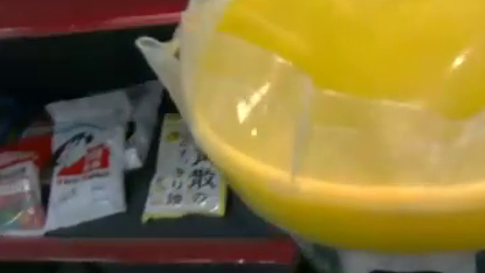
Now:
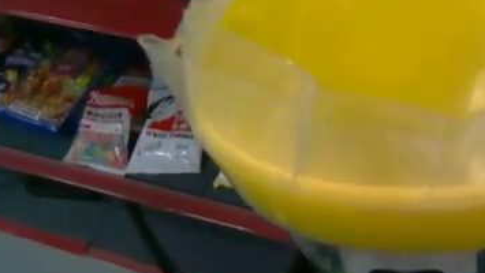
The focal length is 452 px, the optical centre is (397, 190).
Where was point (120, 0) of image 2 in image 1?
out of view
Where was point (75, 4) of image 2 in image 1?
out of view
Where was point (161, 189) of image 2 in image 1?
[86, 240]
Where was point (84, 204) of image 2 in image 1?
out of view
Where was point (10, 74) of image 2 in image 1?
out of view
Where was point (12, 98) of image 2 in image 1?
out of view
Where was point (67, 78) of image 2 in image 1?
out of view
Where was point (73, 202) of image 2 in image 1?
out of view
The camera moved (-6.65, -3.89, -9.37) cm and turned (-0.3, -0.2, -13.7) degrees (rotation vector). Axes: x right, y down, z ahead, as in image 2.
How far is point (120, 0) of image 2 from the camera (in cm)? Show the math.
Match in image 1: out of view, so can't triangulate
Estimated depth ≈ 39.2 cm
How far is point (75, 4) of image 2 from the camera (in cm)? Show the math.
Match in image 1: out of view, so can't triangulate
Estimated depth ≈ 40.8 cm
